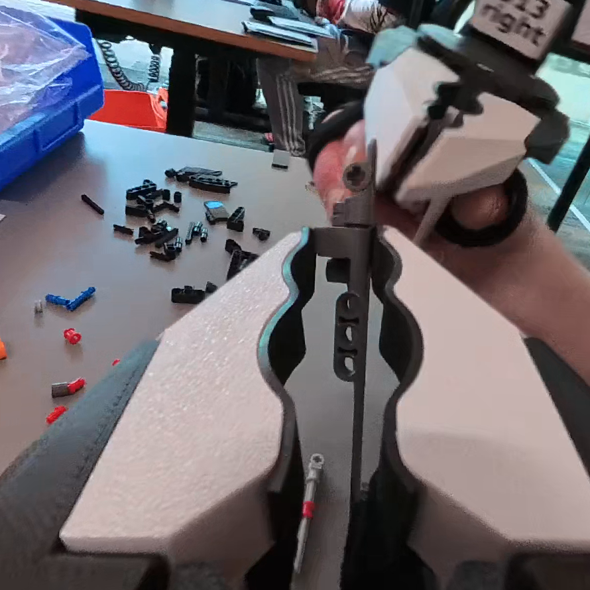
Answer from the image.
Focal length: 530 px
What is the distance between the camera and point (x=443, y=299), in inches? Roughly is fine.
4 inches
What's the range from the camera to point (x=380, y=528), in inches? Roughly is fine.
10 inches
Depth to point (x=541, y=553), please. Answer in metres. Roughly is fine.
0.06 metres
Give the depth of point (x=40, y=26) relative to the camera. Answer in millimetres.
522 millimetres
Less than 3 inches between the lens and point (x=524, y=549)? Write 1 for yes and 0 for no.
1
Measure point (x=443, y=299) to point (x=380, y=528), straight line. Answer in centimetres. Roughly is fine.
19 centimetres
